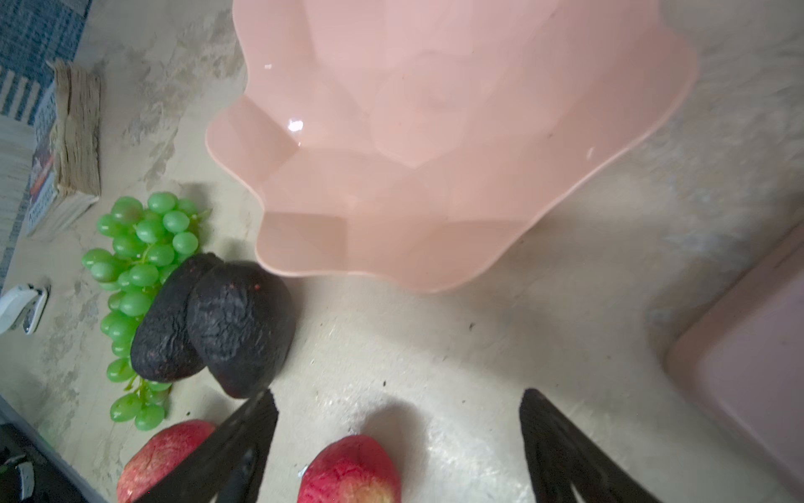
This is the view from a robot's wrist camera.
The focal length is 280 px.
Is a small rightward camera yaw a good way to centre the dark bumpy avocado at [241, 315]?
No
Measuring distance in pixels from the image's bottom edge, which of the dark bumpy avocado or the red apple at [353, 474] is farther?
The dark bumpy avocado
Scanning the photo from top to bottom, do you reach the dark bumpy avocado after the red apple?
No
